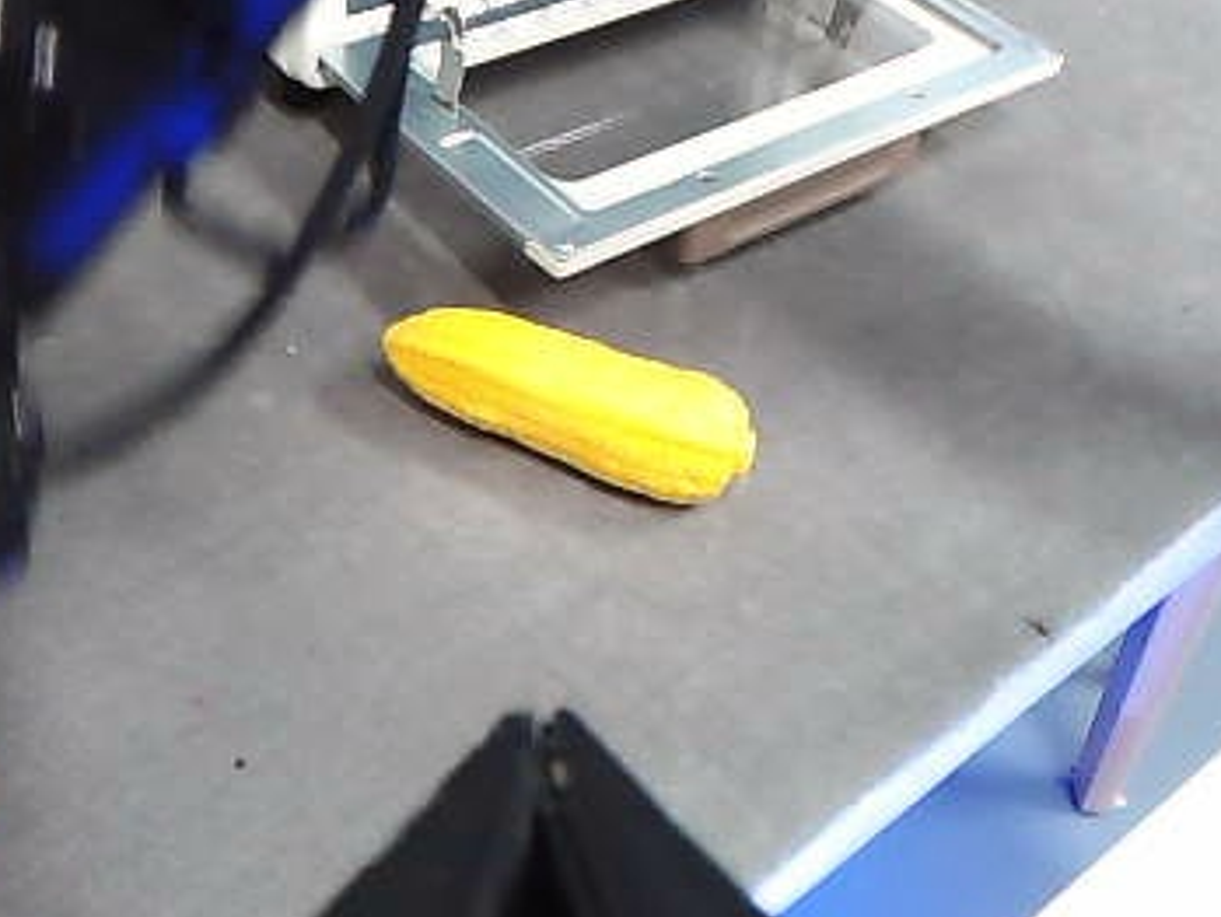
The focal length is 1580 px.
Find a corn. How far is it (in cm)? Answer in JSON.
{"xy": [662, 432], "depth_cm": 52.2}
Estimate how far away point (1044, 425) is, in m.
0.604
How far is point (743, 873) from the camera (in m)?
0.458
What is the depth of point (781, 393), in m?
0.597
